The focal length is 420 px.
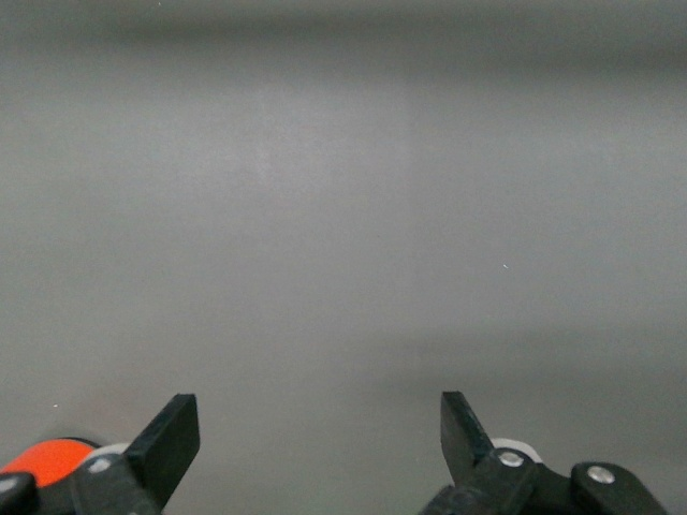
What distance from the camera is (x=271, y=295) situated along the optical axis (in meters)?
0.62

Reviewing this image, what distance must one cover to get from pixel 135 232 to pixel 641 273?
751 millimetres

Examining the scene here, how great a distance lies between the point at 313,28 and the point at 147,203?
1.153 ft

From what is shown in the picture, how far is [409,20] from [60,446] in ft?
2.66

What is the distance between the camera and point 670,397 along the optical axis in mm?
618

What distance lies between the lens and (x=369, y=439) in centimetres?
63.7

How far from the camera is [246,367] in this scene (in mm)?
634

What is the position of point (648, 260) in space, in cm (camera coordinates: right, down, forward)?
(44.2, -0.3, 60.3)

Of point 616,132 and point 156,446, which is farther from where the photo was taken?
point 616,132

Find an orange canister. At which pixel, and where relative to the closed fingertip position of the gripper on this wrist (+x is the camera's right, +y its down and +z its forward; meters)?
(44,455), offset (-0.432, 0.221, 0.439)

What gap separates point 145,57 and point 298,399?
554mm

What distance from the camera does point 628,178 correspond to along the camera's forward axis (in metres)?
0.59

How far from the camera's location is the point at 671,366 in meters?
0.61

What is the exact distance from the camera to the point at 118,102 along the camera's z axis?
1.985 ft

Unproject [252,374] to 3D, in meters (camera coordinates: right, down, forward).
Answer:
(-0.144, 0.172, 0.634)

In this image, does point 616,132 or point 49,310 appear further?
point 49,310

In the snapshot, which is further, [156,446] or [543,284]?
[543,284]

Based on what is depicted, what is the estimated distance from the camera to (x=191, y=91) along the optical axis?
1.972 feet
